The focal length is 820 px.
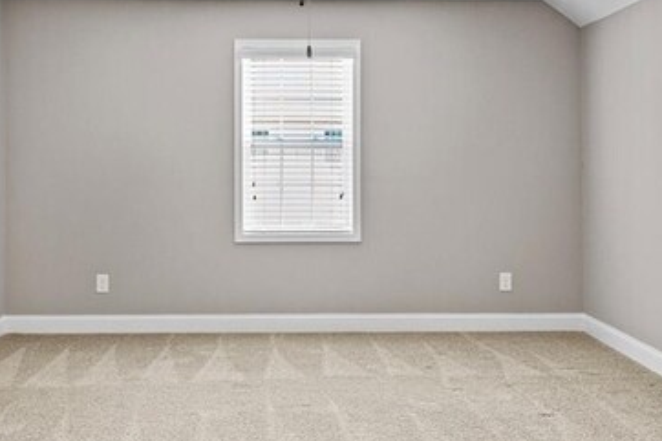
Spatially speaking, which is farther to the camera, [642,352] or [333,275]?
[333,275]

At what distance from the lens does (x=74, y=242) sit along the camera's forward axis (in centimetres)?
600

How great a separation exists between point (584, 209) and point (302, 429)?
322 cm

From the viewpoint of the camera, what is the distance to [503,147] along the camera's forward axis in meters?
6.14

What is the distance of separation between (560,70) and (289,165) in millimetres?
2158

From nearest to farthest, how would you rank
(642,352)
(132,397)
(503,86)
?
(132,397) → (642,352) → (503,86)

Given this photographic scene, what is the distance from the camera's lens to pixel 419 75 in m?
6.08

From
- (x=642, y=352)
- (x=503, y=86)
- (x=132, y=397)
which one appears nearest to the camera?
(x=132, y=397)

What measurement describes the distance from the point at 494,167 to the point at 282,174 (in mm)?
1588

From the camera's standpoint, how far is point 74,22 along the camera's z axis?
5.89 metres

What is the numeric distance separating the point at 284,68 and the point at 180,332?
6.84 ft

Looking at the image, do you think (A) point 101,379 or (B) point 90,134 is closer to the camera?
(A) point 101,379

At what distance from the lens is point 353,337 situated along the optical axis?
5.94m

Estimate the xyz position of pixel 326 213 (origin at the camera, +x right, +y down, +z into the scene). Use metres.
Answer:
(-0.04, -0.06, 6.11)

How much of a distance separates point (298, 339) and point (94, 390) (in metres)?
1.69

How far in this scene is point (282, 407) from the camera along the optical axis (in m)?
4.25

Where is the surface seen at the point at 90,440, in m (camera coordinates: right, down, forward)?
(-1.08, 0.98, 3.72)

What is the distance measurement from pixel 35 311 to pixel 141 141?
147 centimetres

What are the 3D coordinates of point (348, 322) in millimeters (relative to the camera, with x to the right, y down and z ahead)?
(125, 749, 6114)

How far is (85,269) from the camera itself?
236 inches

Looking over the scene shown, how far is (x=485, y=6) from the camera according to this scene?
19.9 feet

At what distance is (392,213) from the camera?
6.13 meters

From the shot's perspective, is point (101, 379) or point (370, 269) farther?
point (370, 269)
